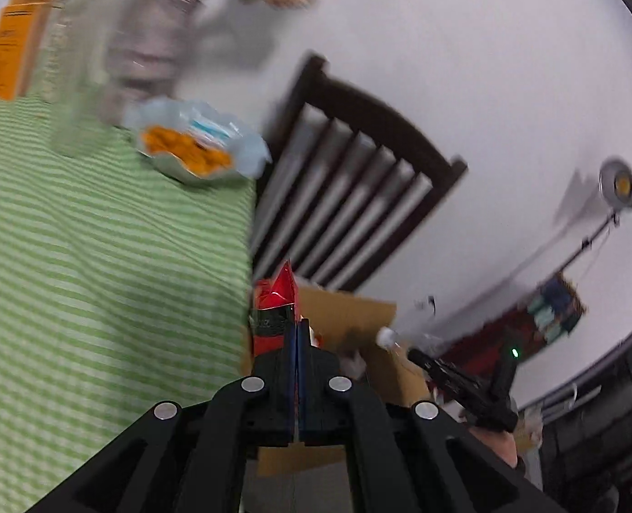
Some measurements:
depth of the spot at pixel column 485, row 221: 81.6 cm.
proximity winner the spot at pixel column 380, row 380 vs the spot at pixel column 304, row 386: The spot at pixel column 304, row 386.
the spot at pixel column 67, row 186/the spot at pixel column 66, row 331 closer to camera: The spot at pixel column 66, row 331.
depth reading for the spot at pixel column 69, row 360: 14.7 cm.
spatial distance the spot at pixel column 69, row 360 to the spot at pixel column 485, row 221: 103.9 cm.
